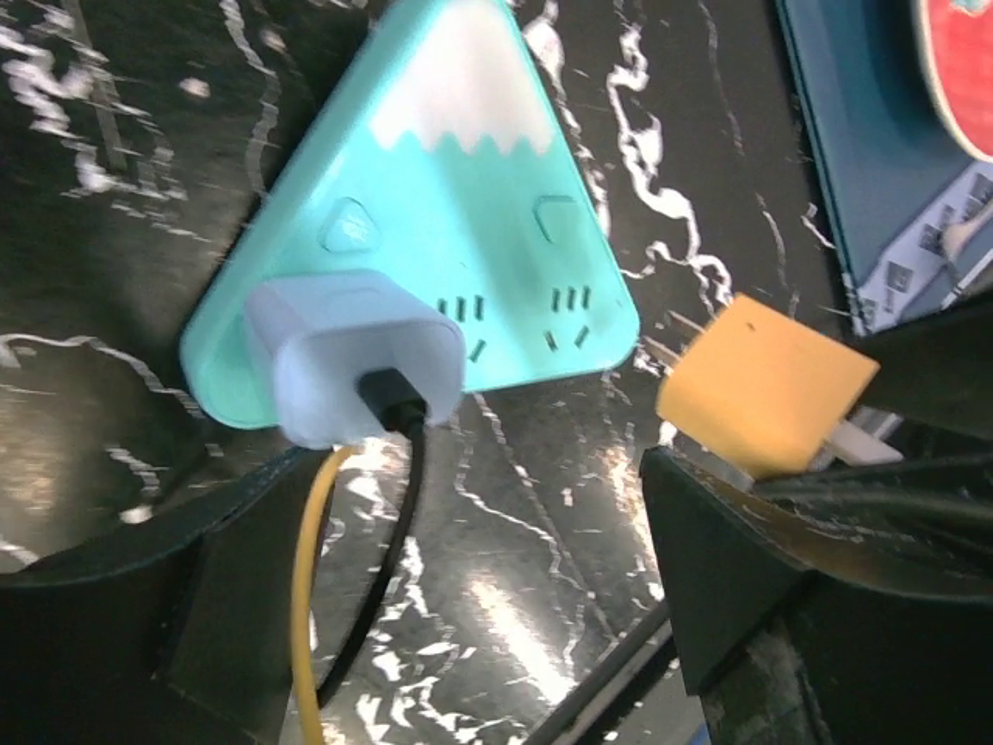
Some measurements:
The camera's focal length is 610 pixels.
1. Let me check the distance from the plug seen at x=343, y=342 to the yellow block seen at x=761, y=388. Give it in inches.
4.2 inches
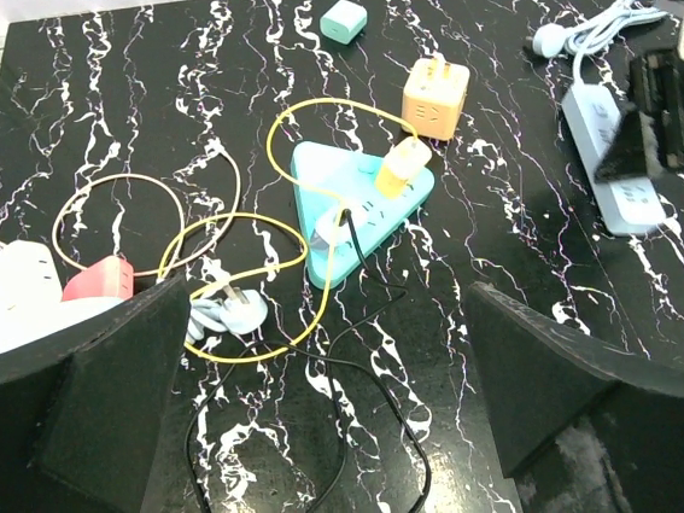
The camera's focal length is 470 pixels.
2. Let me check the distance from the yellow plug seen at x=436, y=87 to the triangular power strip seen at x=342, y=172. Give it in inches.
5.1 inches
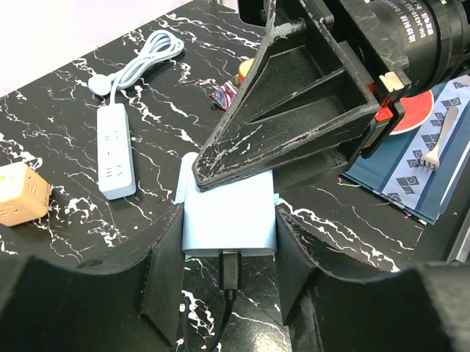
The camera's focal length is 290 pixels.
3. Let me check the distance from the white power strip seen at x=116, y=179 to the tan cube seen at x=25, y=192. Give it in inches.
4.1 inches
